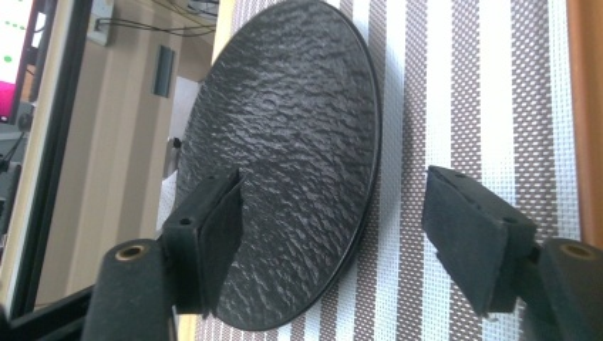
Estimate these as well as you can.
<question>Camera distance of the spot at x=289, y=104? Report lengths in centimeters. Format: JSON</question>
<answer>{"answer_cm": 19.9}</answer>
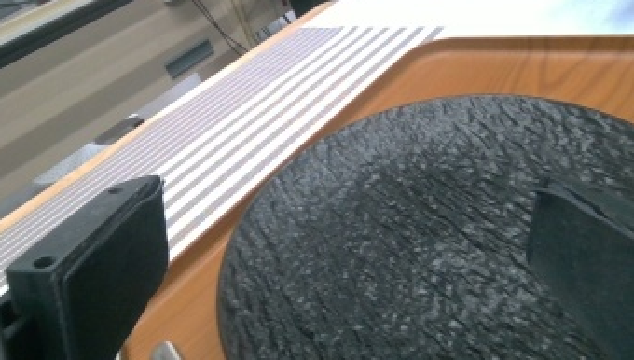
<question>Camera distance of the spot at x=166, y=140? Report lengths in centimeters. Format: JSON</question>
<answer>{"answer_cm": 41.2}</answer>
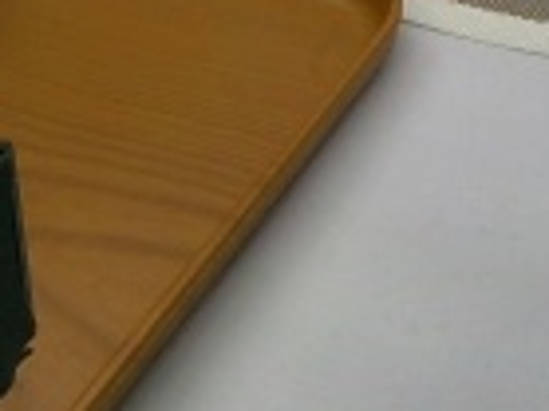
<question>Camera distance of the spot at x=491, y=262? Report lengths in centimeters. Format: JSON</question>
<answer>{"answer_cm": 17.3}</answer>
